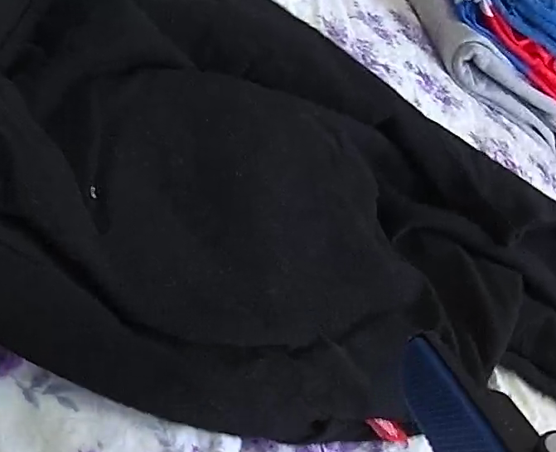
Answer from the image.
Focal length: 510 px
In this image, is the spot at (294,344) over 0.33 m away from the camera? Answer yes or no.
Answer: No
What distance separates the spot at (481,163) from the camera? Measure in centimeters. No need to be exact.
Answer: About 25 cm
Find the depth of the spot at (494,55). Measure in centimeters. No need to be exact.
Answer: About 46 cm
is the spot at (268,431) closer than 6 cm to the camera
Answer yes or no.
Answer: No
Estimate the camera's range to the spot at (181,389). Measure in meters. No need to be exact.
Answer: About 0.12 m
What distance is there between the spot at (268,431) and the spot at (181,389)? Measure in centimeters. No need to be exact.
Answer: About 3 cm
